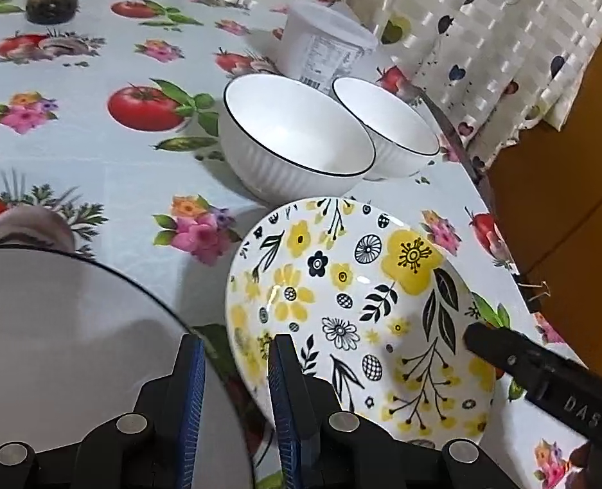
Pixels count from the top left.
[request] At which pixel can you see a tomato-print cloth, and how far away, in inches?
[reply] (x=10, y=176), 8 inches
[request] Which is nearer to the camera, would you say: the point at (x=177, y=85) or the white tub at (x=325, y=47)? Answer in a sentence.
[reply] Pretty sure it's the point at (x=177, y=85).
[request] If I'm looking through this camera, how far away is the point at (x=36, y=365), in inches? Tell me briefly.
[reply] Maybe 5 inches.
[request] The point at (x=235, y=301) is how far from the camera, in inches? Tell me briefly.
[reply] 7 inches from the camera.
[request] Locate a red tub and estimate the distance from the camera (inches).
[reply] I can't answer that: there isn't a red tub in the photo.
